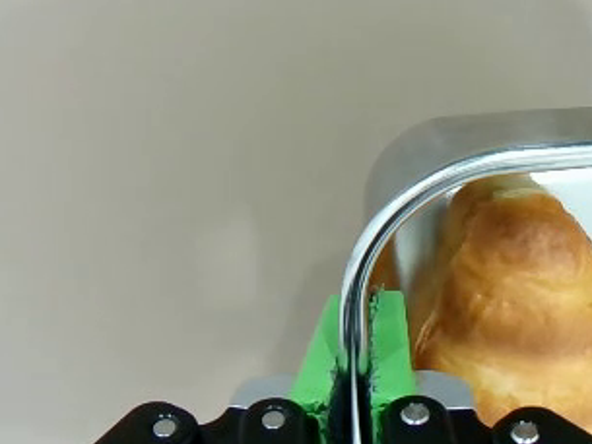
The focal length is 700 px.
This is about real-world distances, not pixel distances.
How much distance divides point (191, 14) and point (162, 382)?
161mm

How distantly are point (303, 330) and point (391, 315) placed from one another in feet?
0.511

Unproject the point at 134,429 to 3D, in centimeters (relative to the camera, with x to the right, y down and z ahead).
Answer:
(-2.7, 3.4, 11.0)

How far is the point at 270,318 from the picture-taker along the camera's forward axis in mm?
293

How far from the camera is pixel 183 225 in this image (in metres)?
0.276

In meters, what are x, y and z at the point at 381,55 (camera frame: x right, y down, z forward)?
(0.030, -0.060, 0.246)

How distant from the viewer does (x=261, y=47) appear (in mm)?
246

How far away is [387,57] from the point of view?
24.6 centimetres

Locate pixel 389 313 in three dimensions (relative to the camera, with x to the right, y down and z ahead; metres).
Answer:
(0.019, 0.019, 0.144)

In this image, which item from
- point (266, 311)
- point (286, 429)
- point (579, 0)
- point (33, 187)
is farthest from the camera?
point (266, 311)

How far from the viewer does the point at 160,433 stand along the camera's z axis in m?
0.109

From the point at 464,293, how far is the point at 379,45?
0.114 m

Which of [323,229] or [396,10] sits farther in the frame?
[323,229]

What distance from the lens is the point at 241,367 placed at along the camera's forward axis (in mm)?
304

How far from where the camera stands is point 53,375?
0.309m

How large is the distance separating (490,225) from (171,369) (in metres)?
0.187

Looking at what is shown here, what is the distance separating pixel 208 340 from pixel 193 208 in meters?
0.061

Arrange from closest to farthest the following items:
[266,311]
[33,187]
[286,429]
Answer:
[286,429] < [33,187] < [266,311]

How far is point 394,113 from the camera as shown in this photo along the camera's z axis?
0.254 meters

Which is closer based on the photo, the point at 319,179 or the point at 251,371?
the point at 319,179

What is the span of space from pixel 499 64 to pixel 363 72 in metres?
0.050

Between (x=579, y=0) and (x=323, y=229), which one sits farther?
(x=323, y=229)

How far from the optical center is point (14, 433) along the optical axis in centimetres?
32.6
